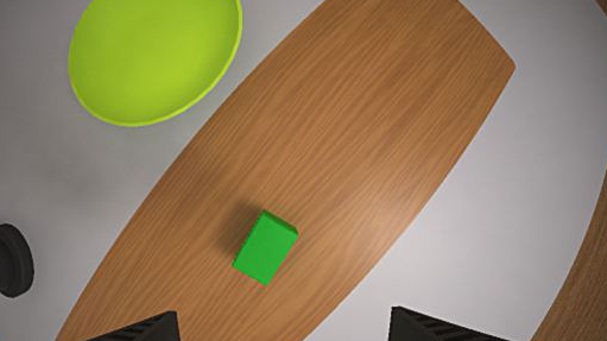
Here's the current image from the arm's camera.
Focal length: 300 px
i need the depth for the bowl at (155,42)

That's 9.8 inches.

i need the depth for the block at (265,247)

That's 9.1 inches.

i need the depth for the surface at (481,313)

That's 11.0 inches.

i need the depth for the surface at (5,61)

That's 9.7 inches.

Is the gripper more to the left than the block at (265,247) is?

No.

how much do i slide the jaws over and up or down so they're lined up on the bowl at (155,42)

Approximately 4.8 inches to the left and 7.8 inches up.

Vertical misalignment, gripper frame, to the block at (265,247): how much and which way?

0.4 inches up.

